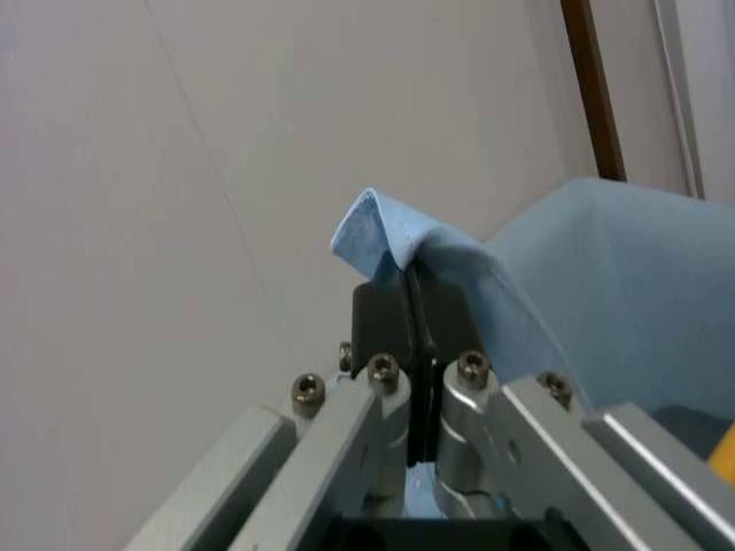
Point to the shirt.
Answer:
[397, 247]

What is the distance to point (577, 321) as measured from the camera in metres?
0.69

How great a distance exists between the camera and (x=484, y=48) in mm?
726

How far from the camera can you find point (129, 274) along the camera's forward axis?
46.5cm

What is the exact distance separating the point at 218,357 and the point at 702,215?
30.36 inches

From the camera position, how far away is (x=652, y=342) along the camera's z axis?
0.68m

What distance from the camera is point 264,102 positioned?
545 mm

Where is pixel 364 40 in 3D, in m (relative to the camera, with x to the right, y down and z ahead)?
(0.002, -0.298, 0.615)

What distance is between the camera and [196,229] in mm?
505

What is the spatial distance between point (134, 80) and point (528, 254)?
0.65 meters

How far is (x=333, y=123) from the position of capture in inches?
23.34

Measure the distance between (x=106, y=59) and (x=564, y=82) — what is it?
2.837 ft

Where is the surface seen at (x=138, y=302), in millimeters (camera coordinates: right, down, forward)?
(-287, 22, 470)

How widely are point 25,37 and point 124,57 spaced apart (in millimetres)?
94

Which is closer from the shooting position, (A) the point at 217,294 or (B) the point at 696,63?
(A) the point at 217,294

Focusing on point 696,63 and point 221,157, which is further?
point 696,63

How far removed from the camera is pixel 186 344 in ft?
1.63

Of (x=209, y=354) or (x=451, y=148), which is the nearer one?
(x=209, y=354)
